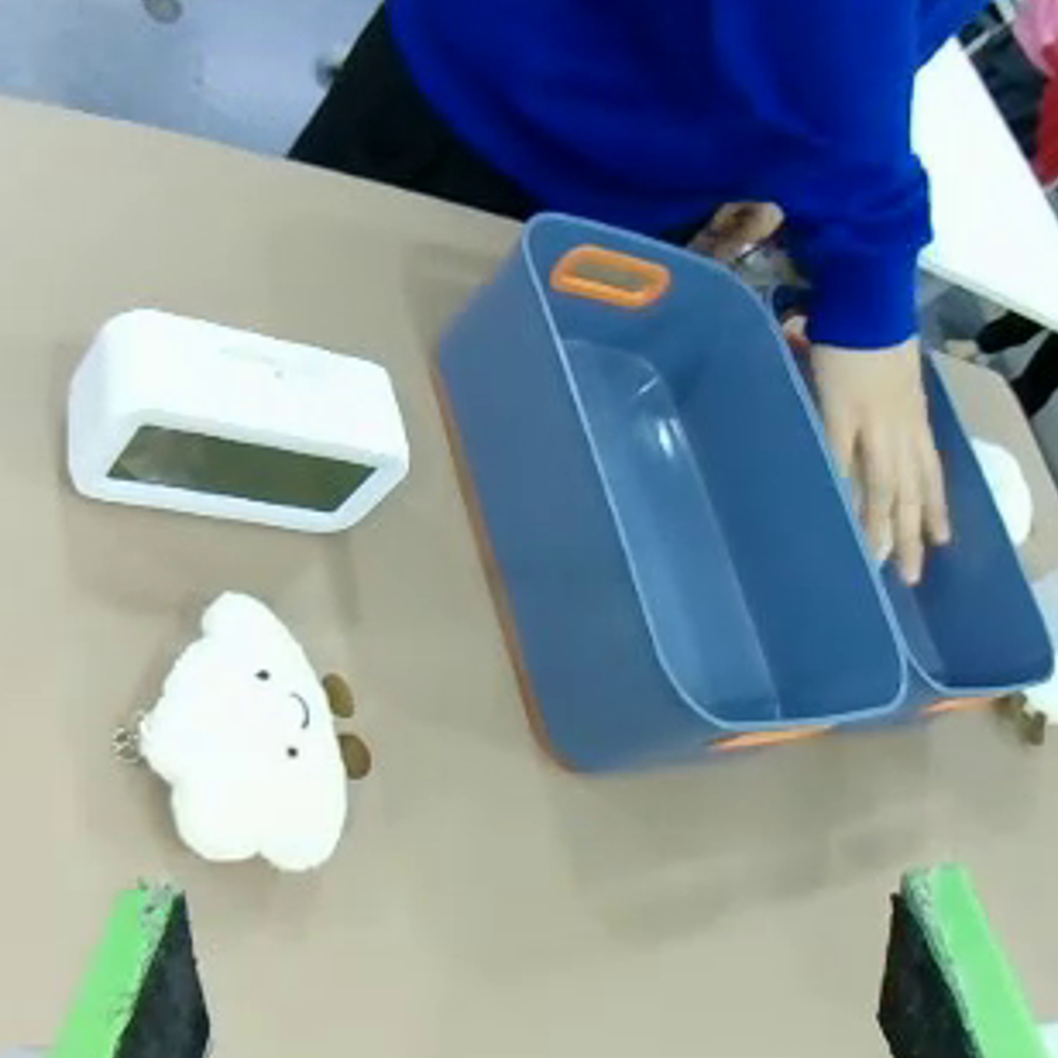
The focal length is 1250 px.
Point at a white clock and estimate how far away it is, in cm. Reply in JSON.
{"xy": [194, 420], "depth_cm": 45.7}
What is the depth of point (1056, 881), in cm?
85.7
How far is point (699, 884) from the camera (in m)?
0.619
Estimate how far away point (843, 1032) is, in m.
0.640
